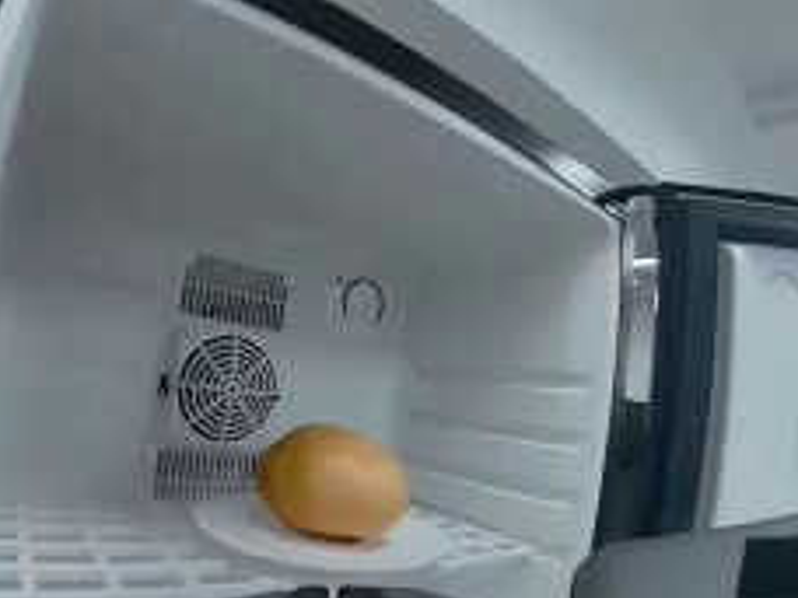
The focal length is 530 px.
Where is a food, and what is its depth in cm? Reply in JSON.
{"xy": [334, 484], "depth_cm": 28.7}
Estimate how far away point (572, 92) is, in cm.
158.1
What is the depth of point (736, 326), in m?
0.292
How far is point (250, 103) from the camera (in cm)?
23.8
